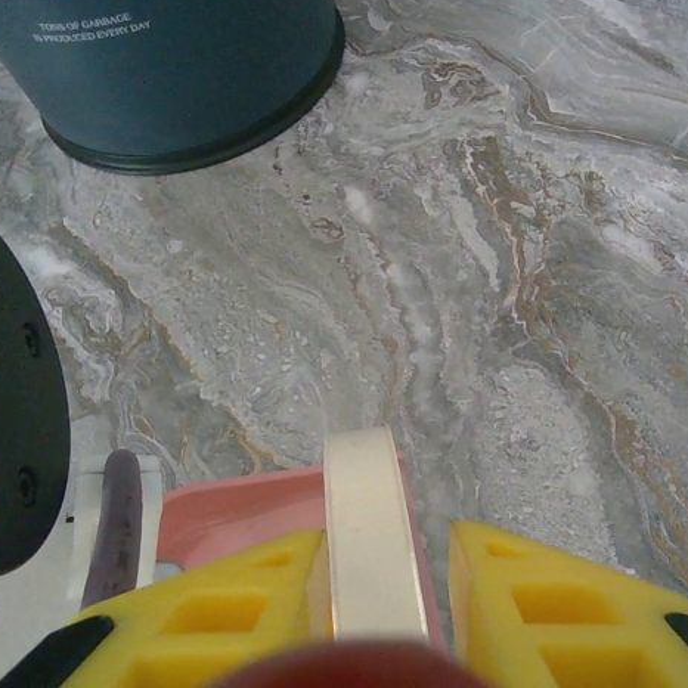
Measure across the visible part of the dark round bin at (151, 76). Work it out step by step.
Physical size ≈ 19.7 cm
Edges: (15, 76), (334, 76)
Apparent size = 334 − 15 = 319 px
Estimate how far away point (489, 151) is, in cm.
35.8
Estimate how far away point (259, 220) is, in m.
0.352
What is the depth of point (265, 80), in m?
0.359
